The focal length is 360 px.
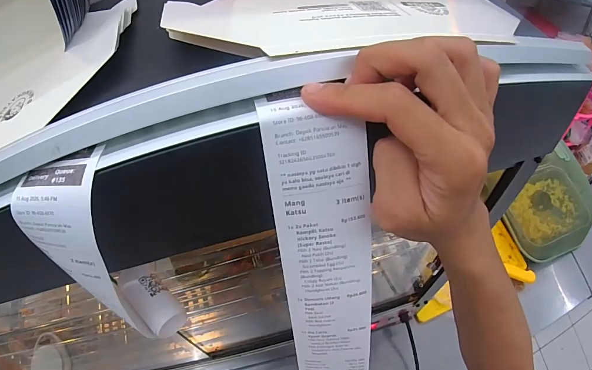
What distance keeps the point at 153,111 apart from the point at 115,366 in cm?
69.9

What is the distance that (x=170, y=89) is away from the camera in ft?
0.57

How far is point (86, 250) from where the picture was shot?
6.65 inches

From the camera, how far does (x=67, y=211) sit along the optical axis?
160 millimetres

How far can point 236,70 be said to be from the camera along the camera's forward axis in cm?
17.8

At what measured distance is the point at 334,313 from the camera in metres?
0.23

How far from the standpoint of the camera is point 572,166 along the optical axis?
0.85m

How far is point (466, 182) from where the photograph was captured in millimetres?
162

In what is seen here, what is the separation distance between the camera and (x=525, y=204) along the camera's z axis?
2.821ft

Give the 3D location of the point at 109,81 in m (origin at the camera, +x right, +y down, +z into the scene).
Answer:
(-0.129, -0.078, 0.224)

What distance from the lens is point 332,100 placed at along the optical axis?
0.17 metres

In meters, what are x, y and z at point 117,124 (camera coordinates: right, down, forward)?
(-0.092, -0.034, 0.171)

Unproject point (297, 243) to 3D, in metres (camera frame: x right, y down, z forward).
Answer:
(0.001, 0.033, 0.207)

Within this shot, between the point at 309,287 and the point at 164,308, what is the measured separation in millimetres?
110
